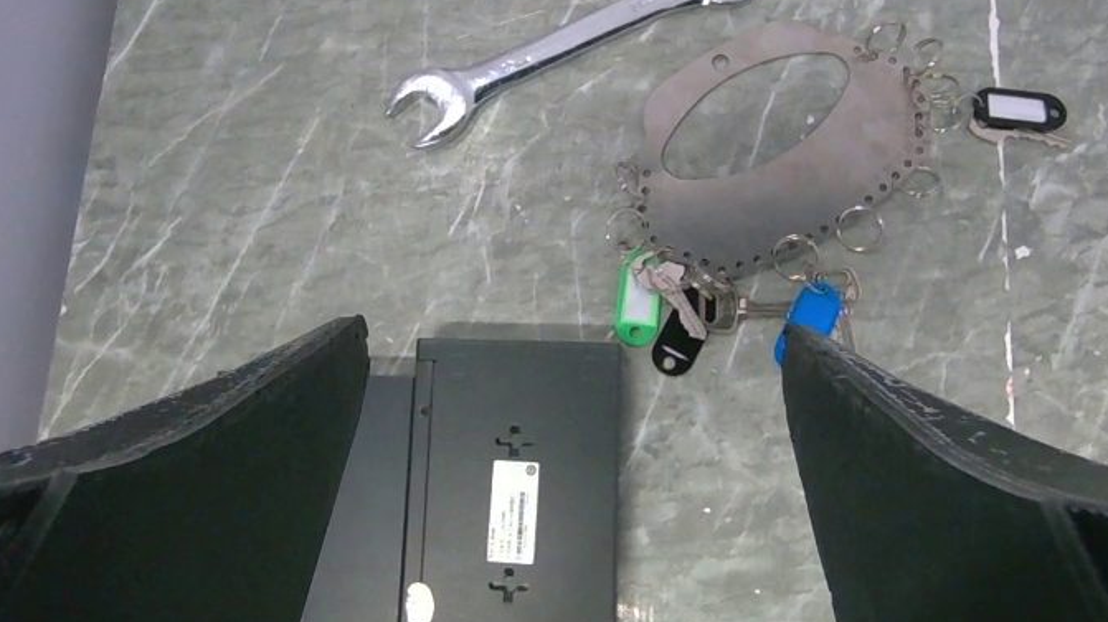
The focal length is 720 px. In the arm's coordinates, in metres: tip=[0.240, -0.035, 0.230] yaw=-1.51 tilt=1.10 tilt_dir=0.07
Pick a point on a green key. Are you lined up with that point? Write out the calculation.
Green key: at (631, 301)
Spot straight below the gripper: (597, 373)
Error right in the picture ≈ 0.017 m
Error up in the picture ≈ 0.038 m
Picture right, in the arm's axes = (cos(yaw), sin(yaw)) = (cos(-1.51), sin(-1.51)) = (0.061, -0.998)
Picture up, in the arm's axes = (-sin(yaw), cos(yaw)) = (0.998, 0.061)
Move = error right × picture right + error up × picture up = 0.017 × (0.061, -0.998) + 0.038 × (0.998, 0.061) = (0.039, -0.015) m
Goal = tip + move = (0.240, -0.035) + (0.039, -0.015) = (0.279, -0.050) m
Length of the move = √(0.039² + (-0.015)²) = 0.042 m
Lined up (within 0.02 m)? 0.042 ≥ 0.02, so no
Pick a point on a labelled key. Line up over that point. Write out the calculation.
Labelled key: at (1016, 108)
Spot straight below the gripper: (597, 373)
Error right in the picture ≈ 0.221 m
Error up in the picture ≈ 0.141 m
Picture right, in the arm's axes = (cos(yaw), sin(yaw)) = (cos(-1.51), sin(-1.51)) = (0.061, -0.998)
Picture up, in the arm's axes = (-sin(yaw), cos(yaw)) = (0.998, 0.061)
Move = error right × picture right + error up × picture up = 0.221 × (0.061, -0.998) + 0.141 × (0.998, 0.061) = (0.154, -0.212) m
Goal = tip + move = (0.240, -0.035) + (0.154, -0.212) = (0.394, -0.247) m
Length of the move = √(0.154² + (-0.212)²) = 0.262 m
Already lined up (within 0.02 m)? 0.262 ≥ 0.02, so no
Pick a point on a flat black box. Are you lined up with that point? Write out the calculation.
Flat black box: at (486, 485)
Spot straight below the gripper: (597, 373)
Error right in the picture ≈ -0.051 m
Error up in the picture ≈ -0.052 m
Picture right, in the arm's axes = (cos(yaw), sin(yaw)) = (cos(-1.51), sin(-1.51)) = (0.061, -0.998)
Picture up, in the arm's axes = (-sin(yaw), cos(yaw)) = (0.998, 0.061)
Move = error right × picture right + error up × picture up = -0.051 × (0.061, -0.998) + (-0.052) × (0.998, 0.061) = (-0.055, 0.048) m
Goal = tip + move = (0.240, -0.035) + (-0.055, 0.048) = (0.185, 0.013) m
Length of the move = √((-0.055)² + 0.048²) = 0.073 m
Lined up (within 0.02 m)? 0.073 ≥ 0.02, so no
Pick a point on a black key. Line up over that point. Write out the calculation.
Black key: at (677, 342)
Spot straight below the gripper: (597, 373)
Error right in the picture ≈ 0.041 m
Error up in the picture ≈ 0.018 m
Picture right, in the arm's axes = (cos(yaw), sin(yaw)) = (cos(-1.51), sin(-1.51)) = (0.061, -0.998)
Picture up, in the arm's axes = (-sin(yaw), cos(yaw)) = (0.998, 0.061)
Move = error right × picture right + error up × picture up = 0.041 × (0.061, -0.998) + 0.018 × (0.998, 0.061) = (0.020, -0.040) m
Goal = tip + move = (0.240, -0.035) + (0.020, -0.040) = (0.260, -0.075) m
Length of the move = √(0.020² + (-0.040)²) = 0.045 m
Already lined up (within 0.02 m)? 0.045 ≥ 0.02, so no
